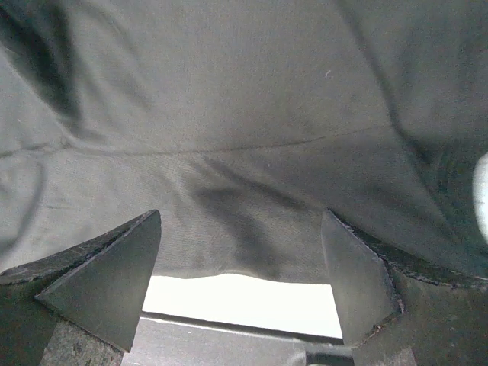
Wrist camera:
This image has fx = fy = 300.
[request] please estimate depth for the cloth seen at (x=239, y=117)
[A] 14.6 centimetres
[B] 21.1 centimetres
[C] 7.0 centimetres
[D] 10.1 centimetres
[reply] A
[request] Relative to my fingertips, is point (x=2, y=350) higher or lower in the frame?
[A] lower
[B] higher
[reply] A
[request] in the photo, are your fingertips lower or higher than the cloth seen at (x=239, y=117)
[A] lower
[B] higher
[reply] A
